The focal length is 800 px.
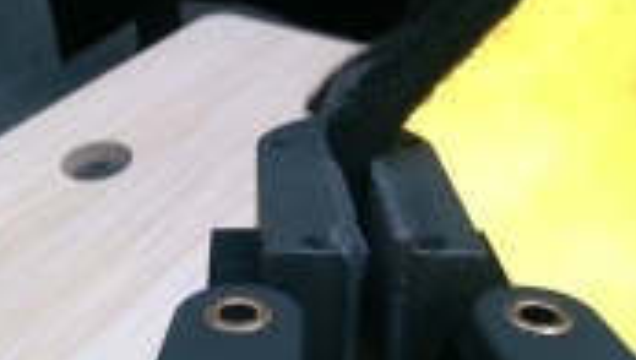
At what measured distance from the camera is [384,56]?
9.8 cm

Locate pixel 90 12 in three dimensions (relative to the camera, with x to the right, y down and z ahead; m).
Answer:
(-0.498, -0.365, 1.694)

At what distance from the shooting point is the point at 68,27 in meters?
1.666

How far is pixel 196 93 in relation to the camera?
0.631 metres

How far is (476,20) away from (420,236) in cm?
3.2

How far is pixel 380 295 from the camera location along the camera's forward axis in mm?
82

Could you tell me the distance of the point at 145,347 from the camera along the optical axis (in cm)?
41.8

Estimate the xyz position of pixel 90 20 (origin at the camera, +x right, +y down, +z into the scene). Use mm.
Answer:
(-500, -350, 1701)

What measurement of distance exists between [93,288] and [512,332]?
0.413 metres

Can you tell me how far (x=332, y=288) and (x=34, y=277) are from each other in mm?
419

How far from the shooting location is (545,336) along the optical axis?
0.225 feet

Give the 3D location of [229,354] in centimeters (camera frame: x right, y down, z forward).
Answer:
(-0.7, 1.4, 6.5)

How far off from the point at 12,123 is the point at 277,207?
1942 mm

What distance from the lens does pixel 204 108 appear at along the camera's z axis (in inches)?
24.04

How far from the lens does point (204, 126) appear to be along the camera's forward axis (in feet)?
1.940

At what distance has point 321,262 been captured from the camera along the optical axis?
0.078 metres
